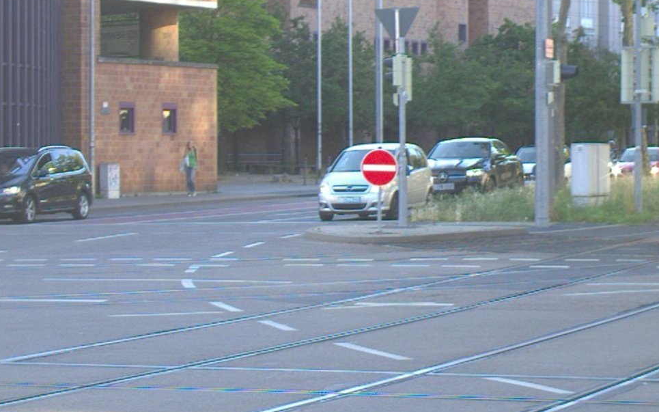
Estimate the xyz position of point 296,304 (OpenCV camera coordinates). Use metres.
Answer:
(-0.34, 1.00, 24.10)

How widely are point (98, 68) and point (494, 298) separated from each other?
48.0 m

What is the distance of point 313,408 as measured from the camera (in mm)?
14399

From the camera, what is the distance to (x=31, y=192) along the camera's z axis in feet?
170

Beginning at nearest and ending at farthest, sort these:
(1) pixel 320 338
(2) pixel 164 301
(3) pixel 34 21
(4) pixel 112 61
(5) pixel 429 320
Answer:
(1) pixel 320 338
(5) pixel 429 320
(2) pixel 164 301
(3) pixel 34 21
(4) pixel 112 61

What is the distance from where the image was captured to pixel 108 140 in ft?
235

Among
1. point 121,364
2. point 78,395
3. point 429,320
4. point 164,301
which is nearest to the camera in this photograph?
point 78,395

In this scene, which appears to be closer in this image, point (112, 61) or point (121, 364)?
point (121, 364)

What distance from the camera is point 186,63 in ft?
247

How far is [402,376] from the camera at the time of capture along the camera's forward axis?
1648 centimetres

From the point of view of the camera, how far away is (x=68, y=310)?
77.1ft

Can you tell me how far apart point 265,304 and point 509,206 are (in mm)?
23168

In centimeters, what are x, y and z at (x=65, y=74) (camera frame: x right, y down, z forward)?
(-766, -379, 6762)

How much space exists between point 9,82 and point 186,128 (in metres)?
13.0

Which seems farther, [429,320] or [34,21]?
[34,21]

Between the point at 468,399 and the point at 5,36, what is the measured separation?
49.3 meters

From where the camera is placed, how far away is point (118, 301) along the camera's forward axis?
24439 mm

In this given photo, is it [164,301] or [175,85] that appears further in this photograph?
[175,85]

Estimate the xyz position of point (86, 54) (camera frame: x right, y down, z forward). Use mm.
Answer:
(-7463, -4616, 71560)

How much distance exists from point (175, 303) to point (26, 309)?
1.70 meters

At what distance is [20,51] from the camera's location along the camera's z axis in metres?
63.6

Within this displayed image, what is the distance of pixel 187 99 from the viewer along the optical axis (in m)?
75.5

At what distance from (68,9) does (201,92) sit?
29.4ft
